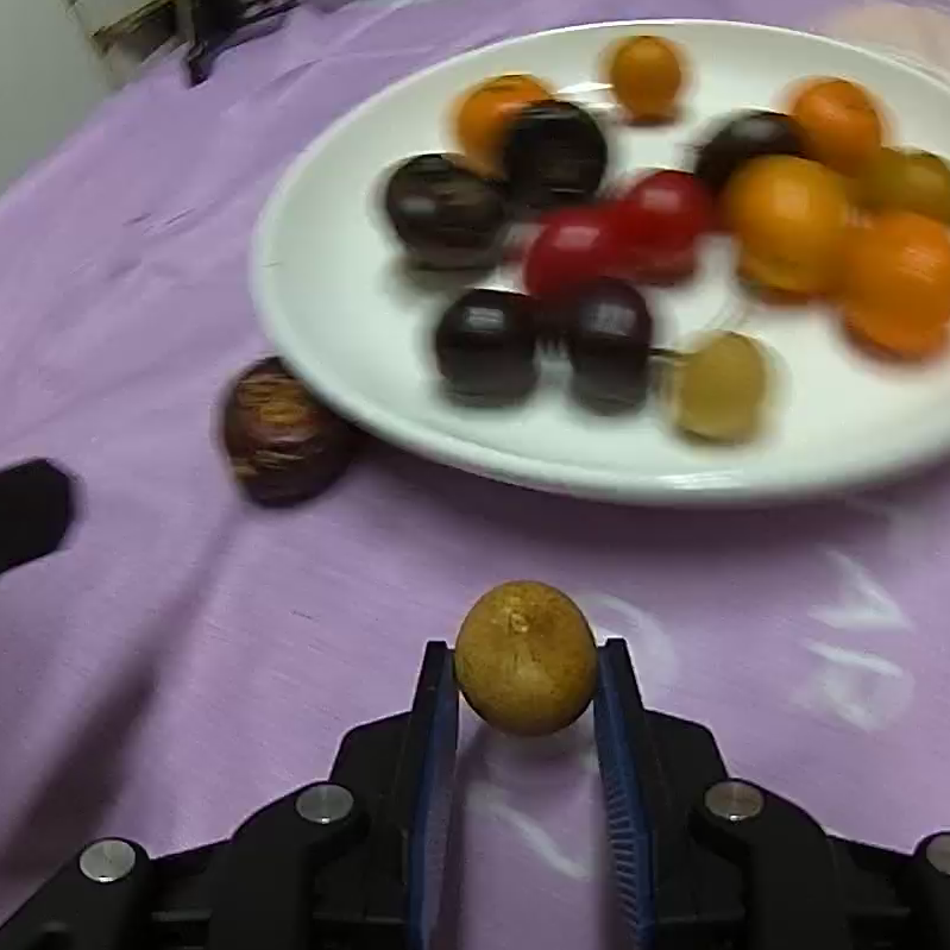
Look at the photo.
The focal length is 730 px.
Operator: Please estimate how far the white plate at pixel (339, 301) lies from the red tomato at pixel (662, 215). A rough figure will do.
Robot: About 10 cm.
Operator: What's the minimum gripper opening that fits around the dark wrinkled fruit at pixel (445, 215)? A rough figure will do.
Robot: About 4 cm.
